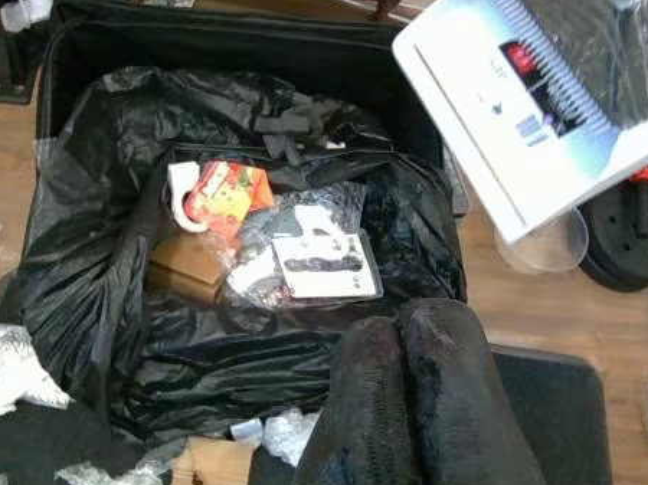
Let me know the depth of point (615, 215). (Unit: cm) 98.9cm
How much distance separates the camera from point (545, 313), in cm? 96.0cm
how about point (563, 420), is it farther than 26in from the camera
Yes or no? yes
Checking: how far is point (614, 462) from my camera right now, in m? 0.884m
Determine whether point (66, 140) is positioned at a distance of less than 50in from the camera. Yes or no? yes
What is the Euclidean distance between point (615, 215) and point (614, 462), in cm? 40.9cm
